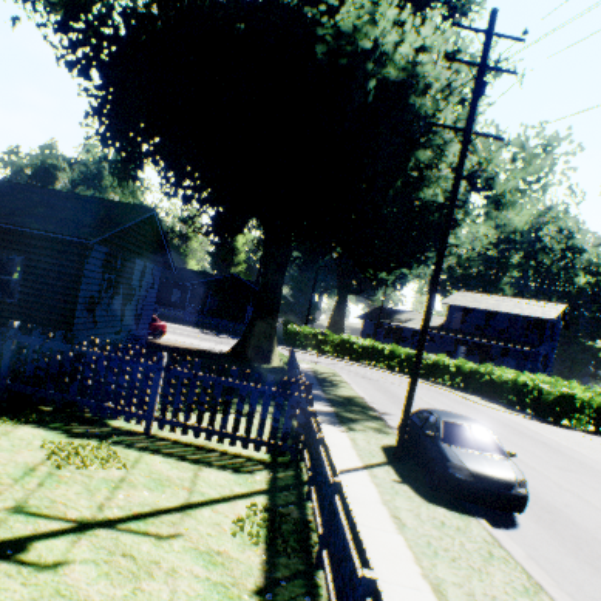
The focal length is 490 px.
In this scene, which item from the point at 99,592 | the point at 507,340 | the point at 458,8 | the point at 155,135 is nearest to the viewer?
the point at 99,592

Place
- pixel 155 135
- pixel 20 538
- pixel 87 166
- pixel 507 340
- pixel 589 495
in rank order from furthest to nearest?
pixel 87 166 → pixel 507 340 → pixel 155 135 → pixel 589 495 → pixel 20 538

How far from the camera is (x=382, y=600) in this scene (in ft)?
13.4

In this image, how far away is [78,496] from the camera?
7.13 metres

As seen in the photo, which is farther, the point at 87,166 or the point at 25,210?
the point at 87,166

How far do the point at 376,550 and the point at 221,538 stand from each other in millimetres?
2449

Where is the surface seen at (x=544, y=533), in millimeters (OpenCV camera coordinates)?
(4955, 4877, 10860)

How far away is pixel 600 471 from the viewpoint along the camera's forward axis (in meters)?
19.2

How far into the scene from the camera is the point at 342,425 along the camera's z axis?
1666cm

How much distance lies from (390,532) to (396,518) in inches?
29.9

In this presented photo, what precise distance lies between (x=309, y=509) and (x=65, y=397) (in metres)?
6.37

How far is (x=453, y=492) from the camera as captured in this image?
11.1 metres

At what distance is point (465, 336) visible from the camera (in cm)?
5581

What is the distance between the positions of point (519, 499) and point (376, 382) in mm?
22985

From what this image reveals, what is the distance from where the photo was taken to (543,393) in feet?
108

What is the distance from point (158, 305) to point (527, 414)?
146 ft

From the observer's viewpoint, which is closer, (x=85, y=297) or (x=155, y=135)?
(x=85, y=297)

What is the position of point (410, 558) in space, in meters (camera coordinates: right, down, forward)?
(1.64, 4.01, 7.77)

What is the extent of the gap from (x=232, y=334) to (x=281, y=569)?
1803 inches

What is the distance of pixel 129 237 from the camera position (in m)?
19.6

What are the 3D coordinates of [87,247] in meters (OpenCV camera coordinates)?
(-7.11, -1.72, 15.63)

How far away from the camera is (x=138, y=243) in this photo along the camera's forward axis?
2100 cm

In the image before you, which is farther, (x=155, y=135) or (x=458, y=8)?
(x=458, y=8)
